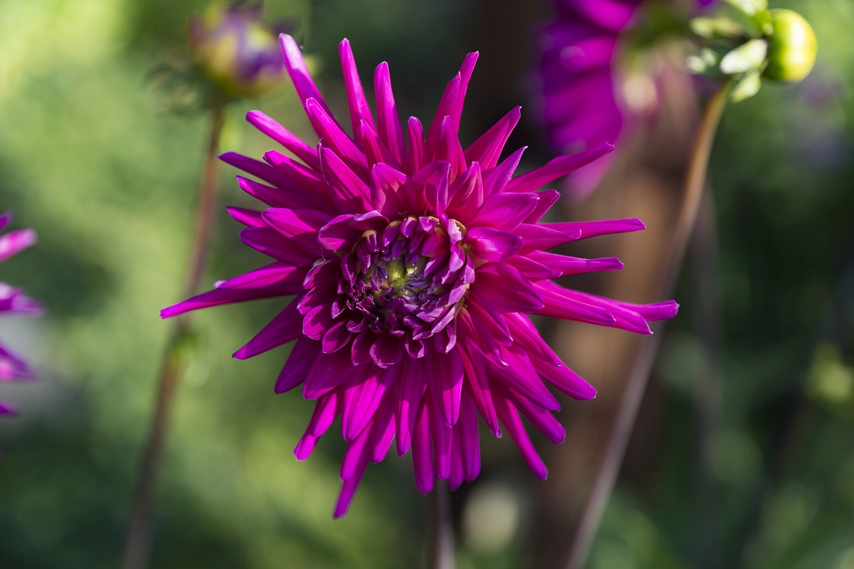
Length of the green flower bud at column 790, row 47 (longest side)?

18 mm.

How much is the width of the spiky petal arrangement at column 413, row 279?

120 mm.

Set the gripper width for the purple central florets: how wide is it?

34 mm.

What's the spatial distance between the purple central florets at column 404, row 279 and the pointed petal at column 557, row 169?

46 mm.

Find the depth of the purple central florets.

287 mm.

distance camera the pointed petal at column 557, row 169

271 mm.

